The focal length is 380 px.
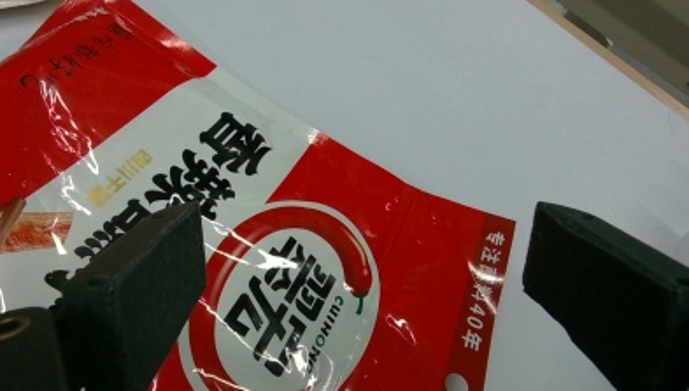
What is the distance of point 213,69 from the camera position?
6.99 inches

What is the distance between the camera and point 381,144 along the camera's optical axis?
19.8cm

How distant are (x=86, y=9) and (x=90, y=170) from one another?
0.08m

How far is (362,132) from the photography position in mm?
198

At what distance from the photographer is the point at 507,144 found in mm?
234

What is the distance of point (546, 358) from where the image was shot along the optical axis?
16.4 centimetres

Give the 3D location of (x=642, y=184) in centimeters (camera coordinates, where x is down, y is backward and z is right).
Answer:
(-0.7, -25.9, 19.9)

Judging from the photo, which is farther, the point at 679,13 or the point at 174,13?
the point at 679,13

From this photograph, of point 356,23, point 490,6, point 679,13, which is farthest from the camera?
point 679,13

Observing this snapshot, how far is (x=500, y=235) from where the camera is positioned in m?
0.17

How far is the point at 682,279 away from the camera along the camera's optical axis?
64 millimetres

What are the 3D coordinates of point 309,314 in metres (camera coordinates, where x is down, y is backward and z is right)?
(0.042, -0.134, -0.012)

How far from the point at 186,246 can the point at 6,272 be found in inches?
2.46

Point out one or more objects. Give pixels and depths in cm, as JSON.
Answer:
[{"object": "red pouch", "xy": [251, 248], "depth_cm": 14.0}]

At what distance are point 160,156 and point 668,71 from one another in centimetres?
145.5

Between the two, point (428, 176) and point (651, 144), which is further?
point (651, 144)

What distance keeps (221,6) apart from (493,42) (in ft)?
0.67

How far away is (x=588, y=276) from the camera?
3.04 inches
